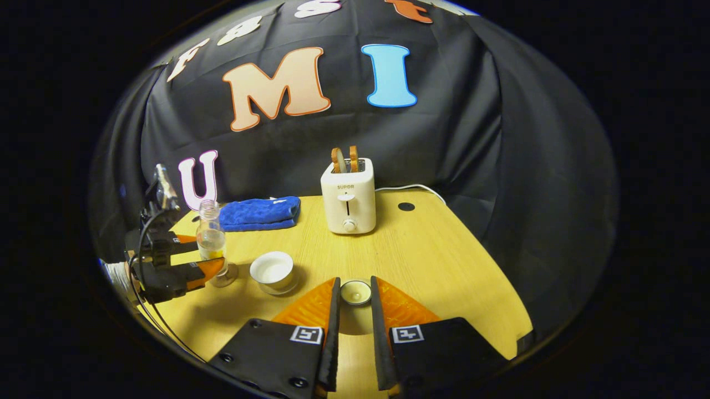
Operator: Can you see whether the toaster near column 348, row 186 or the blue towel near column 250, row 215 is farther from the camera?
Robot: blue towel
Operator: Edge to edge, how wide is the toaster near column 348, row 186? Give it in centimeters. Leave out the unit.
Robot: 11.9
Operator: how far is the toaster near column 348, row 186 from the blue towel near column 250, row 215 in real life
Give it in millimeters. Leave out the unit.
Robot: 382
